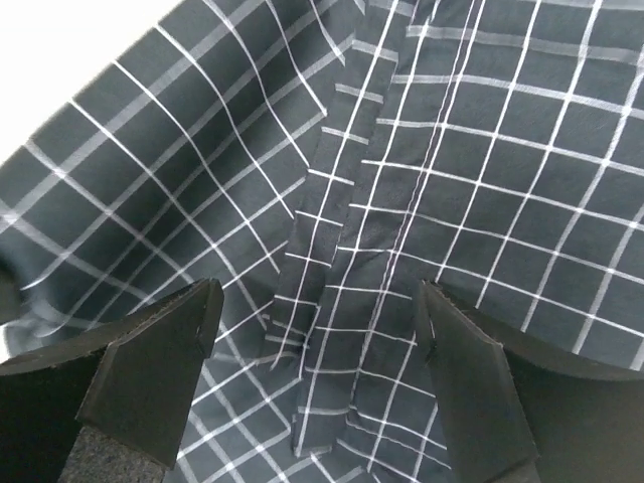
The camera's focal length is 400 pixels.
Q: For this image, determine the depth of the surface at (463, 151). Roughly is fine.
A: Depth: 134mm.
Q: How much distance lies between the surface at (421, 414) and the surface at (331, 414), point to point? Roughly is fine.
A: They're about 34mm apart.
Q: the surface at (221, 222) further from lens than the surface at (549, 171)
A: yes
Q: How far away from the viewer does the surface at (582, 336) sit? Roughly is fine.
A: Close to 130mm.
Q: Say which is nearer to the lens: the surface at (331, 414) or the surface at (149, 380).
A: The closer one is the surface at (149, 380).
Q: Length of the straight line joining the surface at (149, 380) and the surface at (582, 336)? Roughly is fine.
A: Looks like 132mm.
